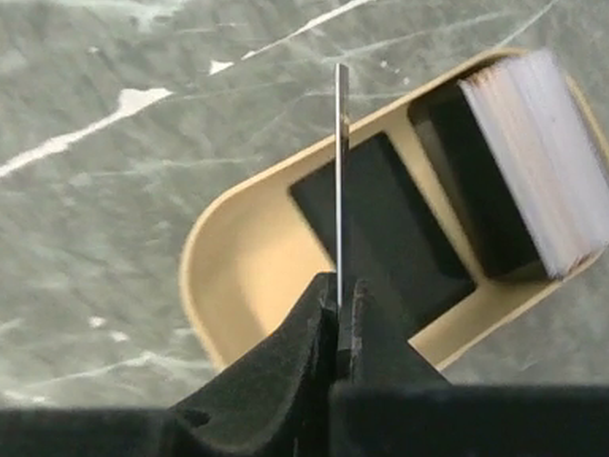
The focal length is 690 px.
Point to the tray. Answer: (235, 265)
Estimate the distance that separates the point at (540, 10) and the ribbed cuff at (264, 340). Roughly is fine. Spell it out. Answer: not found
